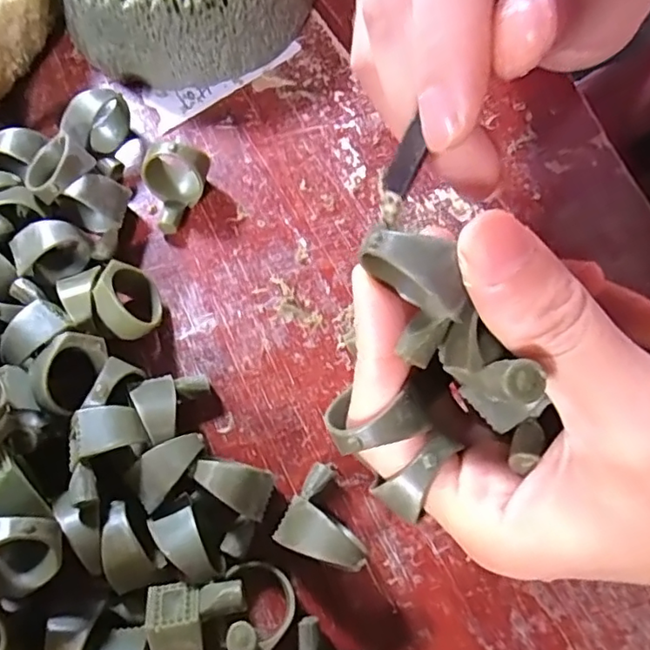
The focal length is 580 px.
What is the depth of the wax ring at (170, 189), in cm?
22.0
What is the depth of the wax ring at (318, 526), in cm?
18.1
